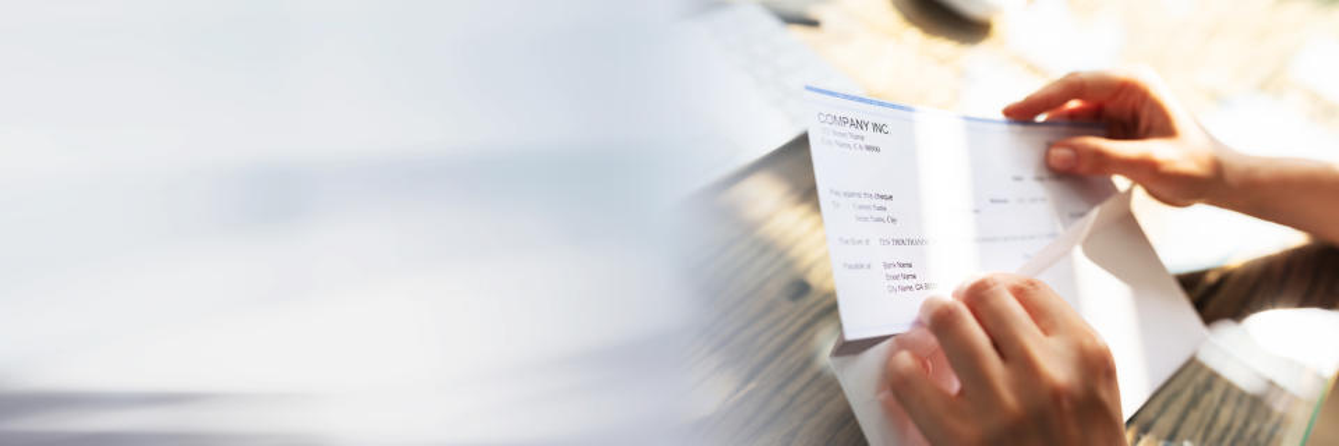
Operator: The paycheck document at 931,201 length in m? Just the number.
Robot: 0.195
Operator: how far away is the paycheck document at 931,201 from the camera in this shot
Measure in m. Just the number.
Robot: 0.596
